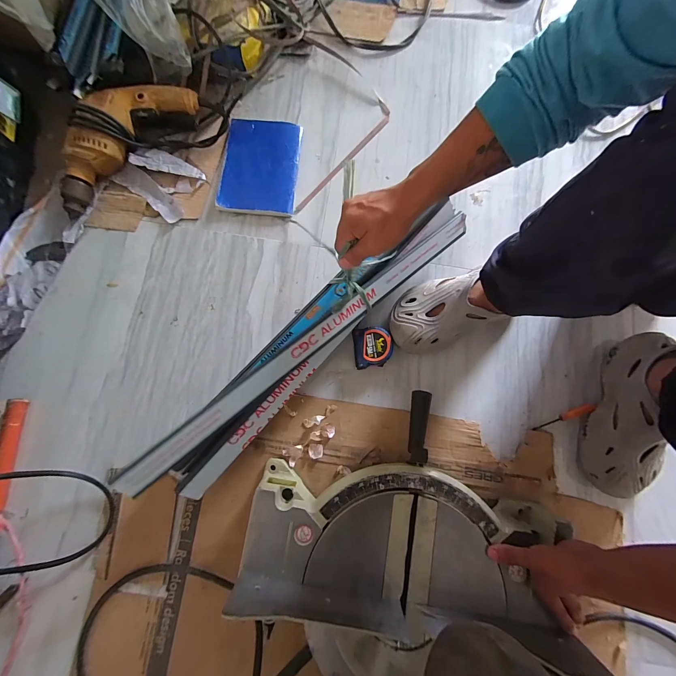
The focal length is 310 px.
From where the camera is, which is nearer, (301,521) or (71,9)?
(301,521)

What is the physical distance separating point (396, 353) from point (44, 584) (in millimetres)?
680

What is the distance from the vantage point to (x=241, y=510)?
0.518m

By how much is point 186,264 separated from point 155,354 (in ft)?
0.573

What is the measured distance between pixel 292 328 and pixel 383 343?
0.514ft

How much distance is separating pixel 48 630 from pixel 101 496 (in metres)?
0.197

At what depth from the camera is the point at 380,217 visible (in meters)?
0.353

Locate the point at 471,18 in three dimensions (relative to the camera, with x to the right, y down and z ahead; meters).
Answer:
(0.305, -0.734, 0.709)

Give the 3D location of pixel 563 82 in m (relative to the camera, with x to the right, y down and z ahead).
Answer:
(0.190, -0.214, 0.259)

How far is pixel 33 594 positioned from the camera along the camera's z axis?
0.487m

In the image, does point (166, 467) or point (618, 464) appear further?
point (618, 464)

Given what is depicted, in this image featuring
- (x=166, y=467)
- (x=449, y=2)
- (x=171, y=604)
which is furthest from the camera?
(x=449, y=2)

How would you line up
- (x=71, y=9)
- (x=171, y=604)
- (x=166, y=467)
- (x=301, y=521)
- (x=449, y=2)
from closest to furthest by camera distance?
1. (x=166, y=467)
2. (x=301, y=521)
3. (x=171, y=604)
4. (x=71, y=9)
5. (x=449, y=2)

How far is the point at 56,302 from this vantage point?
570 millimetres

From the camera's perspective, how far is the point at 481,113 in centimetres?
31.3

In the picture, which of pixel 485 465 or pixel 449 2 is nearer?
pixel 485 465

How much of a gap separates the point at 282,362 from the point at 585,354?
54.9 centimetres

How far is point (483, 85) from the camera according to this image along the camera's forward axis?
2.238 feet

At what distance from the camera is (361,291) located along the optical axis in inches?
18.21

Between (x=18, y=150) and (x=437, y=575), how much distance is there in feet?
3.270

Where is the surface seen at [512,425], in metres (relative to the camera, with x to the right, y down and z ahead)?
(0.302, 0.151, 0.536)

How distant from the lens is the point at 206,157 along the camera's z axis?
623 millimetres

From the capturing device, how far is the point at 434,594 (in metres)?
0.423
